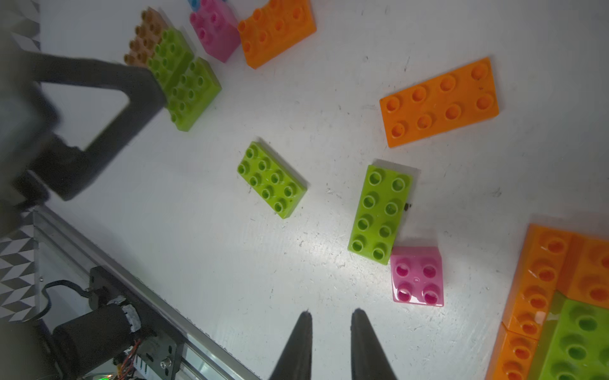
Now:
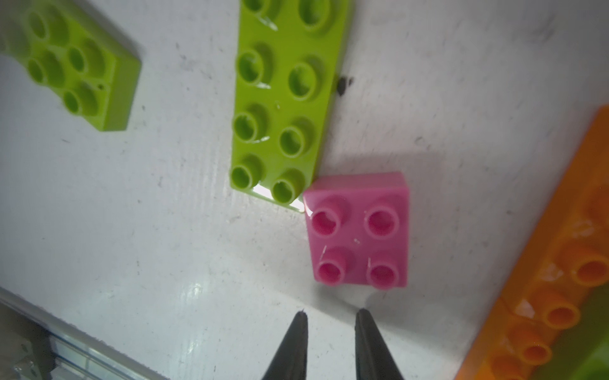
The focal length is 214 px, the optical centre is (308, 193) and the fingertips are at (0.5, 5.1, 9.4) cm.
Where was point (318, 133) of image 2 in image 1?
[396, 228]
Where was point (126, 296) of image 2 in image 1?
[256, 313]
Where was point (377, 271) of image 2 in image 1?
[428, 296]
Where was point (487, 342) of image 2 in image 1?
[498, 353]
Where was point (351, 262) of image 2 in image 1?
[414, 291]
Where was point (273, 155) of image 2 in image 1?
[373, 236]
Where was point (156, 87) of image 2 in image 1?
[310, 199]
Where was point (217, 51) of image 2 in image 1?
[346, 187]
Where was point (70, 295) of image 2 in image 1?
[215, 312]
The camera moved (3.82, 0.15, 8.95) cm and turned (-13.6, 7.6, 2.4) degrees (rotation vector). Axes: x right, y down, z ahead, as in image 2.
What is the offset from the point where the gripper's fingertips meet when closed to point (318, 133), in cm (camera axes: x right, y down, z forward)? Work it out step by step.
Same point in image 1: (396, 228)
Lens distortion: small
Without the rotation = (396, 228) rotated by (13.6, -7.6, -2.4) degrees = (364, 173)
Disparity in x = 364 - 318 = 46 px
Pixels from centre = 364 - 308 = 56 px
Depth = (focal length * move right - pixels from centre * move ahead) / disparity = (214 * 3.82 - 56 * 8.95) / 46 = (817.48 - 501.2) / 46 = 316.28 / 46 = 6.9 cm
Right of the camera = (x - centre x) * depth / focal length = (318 - 308) * 6.9 / 214 = 0.3 cm
Down from the camera = (y - centre y) * depth / focal length = (133 - 193) * 6.9 / 214 = -1.9 cm
From the fingertips = (right, down, depth) - fingertips = (0.3, -1.9, 6.9) - (0.5, 5.1, 9.4) = (-0.2, -7.0, -2.5) cm
Would closing now pinch that exact spot? no
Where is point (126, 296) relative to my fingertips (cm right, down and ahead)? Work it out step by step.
Same point in image 1: (256, 313)
Lens distortion: small
Without the rotation = (256, 313) rotated by (13.6, -7.6, -2.4) degrees = (235, 259)
Disparity in x = 235 - 126 = 109 px
Pixels from centre = 235 - 308 = -73 px
Depth = (focal length * move right - pixels from centre * move ahead) / disparity = (214 * 3.82 - (-73) * 8.95) / 109 = (817.48 - (-653.35)) / 109 = 1470.83 / 109 = 13.5 cm
Right of the camera ~ -11.6 cm
Down from the camera ~ 6.1 cm
From the fingertips = (right, down, depth) - fingertips = (-11.6, 6.1, 13.5) - (0.5, 5.1, 9.4) = (-12.1, 1.0, 4.1) cm
Would closing now pinch that exact spot? no
